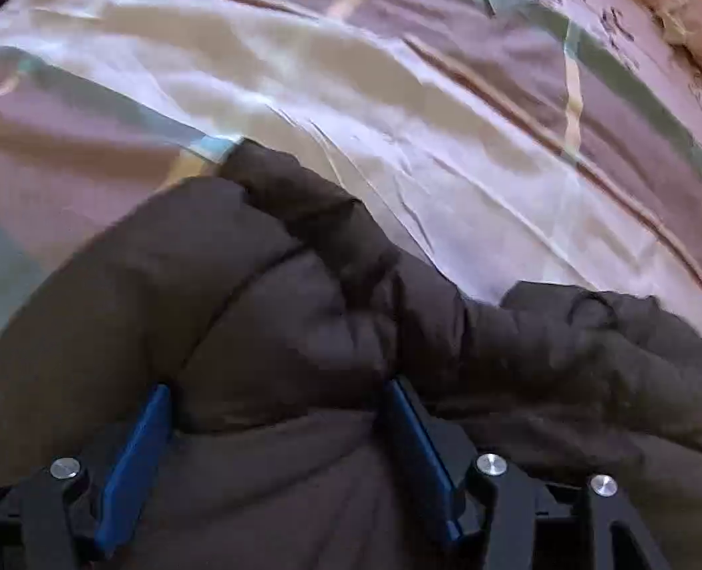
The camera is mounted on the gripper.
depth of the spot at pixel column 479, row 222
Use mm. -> 236 mm
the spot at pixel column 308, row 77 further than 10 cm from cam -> yes
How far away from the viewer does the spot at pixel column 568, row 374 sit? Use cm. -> 12.3 cm
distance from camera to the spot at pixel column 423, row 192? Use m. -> 0.235 m
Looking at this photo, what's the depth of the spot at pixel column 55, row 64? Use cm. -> 24.0 cm
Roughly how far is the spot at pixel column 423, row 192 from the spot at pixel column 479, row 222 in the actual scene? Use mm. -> 38 mm
